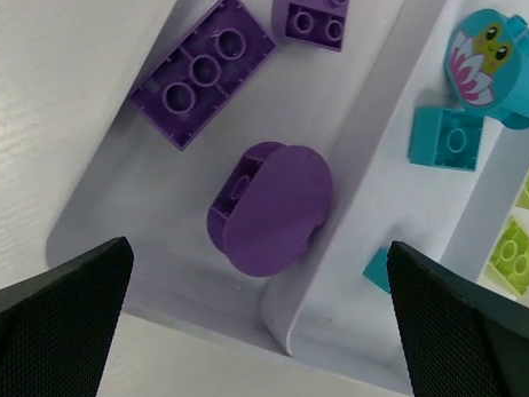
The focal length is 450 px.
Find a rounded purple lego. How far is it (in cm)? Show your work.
Pixel: (268, 208)
Endpoints: (235, 266), (308, 149)
Apparent size = √((308 − 235)² + (266 − 149)²) = 138 px
Real size ≈ 6.0 cm
Depth = focal length × real size ÷ apparent size = 450 × 6.0 ÷ 138 = 19.6 cm
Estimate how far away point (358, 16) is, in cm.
22.7
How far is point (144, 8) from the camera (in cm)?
19.1
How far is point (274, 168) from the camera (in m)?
0.190
